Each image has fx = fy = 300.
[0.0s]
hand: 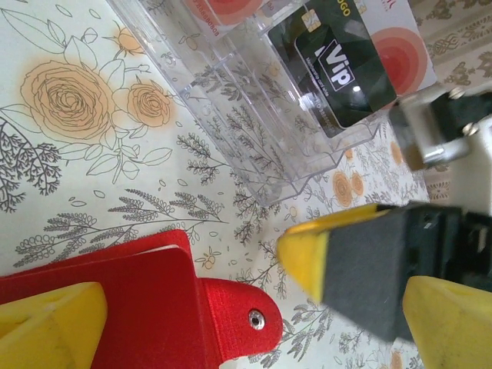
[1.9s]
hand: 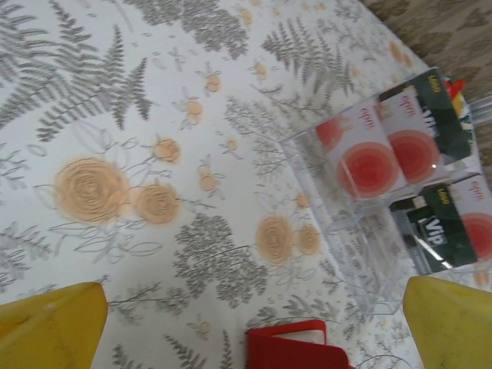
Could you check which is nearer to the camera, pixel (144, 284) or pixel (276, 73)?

pixel (144, 284)

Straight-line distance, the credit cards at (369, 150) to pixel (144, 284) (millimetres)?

roughly 219 mm

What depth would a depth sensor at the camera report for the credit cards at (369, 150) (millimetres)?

roughly 275 mm

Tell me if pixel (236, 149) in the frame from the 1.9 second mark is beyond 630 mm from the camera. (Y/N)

N

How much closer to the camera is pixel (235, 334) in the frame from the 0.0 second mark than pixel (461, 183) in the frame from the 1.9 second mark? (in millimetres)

126 mm

